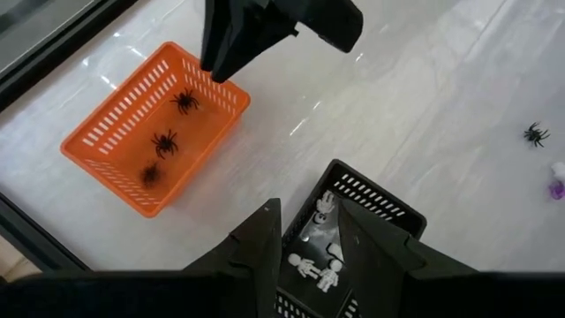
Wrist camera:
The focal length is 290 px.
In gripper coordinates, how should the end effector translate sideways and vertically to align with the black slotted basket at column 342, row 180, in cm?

It's 5.0 cm to the right and 6.7 cm down.

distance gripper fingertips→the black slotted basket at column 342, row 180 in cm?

20.1 cm in a straight line.

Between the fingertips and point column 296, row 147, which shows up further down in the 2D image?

In the 2D image, the fingertips appear further down.

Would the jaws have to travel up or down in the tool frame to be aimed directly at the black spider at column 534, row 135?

In the gripper's own frame, the vertical direction toward the black spider at column 534, row 135 is down.

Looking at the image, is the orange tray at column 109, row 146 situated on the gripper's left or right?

Going by the photo, left.

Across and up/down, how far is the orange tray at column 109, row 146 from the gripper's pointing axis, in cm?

To line the gripper up with the orange tray at column 109, row 146 in its own frame, it should move 20.0 cm to the left and 3.3 cm down.

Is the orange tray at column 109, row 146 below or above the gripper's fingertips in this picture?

In the picture, the orange tray at column 109, row 146 is above the gripper's fingertips.

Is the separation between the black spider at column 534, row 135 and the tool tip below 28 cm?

Nope.

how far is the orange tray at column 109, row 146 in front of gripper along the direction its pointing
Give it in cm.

Roughly 19.5 cm.

